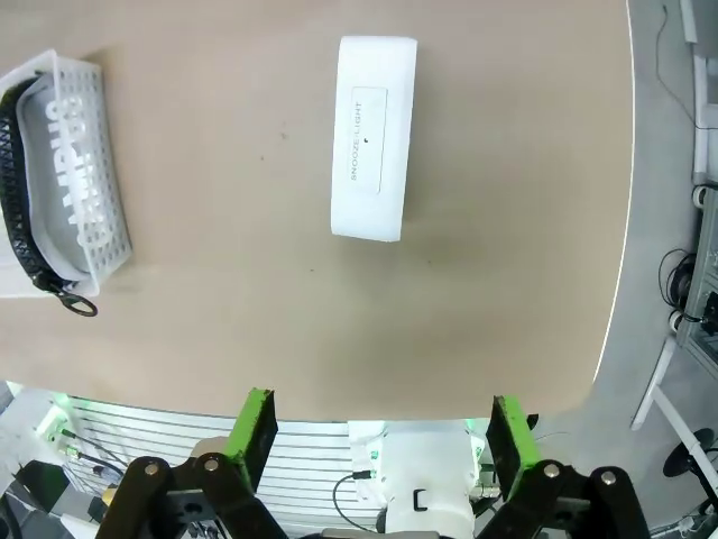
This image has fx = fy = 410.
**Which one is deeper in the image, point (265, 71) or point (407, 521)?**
Point (407, 521).

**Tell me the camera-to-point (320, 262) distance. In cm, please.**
Approximately 35.4 centimeters.

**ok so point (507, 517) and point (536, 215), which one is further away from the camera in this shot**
Point (536, 215).

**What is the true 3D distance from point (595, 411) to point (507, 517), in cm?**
Approximately 180.2 centimeters.

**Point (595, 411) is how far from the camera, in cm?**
Approximately 149.1 centimeters.

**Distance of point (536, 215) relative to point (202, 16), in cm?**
Approximately 32.9 centimeters.

